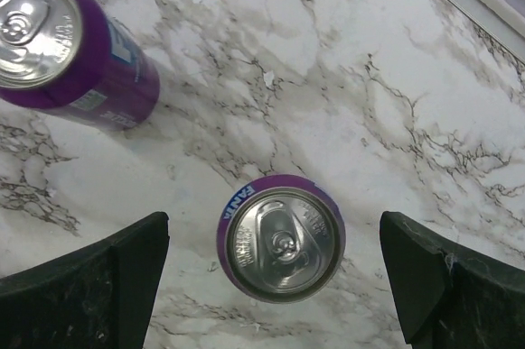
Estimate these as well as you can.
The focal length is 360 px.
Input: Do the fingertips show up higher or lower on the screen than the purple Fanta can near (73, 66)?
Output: lower
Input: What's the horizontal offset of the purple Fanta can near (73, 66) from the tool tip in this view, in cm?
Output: 8.9 left
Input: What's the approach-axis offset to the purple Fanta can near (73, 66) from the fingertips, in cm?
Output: 5.7
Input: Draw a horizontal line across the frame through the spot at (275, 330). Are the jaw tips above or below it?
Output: above
